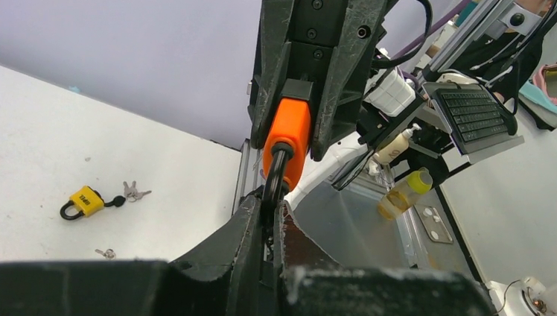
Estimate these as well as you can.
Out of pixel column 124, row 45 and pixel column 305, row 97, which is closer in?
Pixel column 305, row 97
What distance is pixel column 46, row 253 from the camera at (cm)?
50.8 cm
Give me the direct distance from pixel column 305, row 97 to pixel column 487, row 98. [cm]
87.0 cm
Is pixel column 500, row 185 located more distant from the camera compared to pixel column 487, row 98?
Yes
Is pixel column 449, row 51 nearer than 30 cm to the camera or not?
No
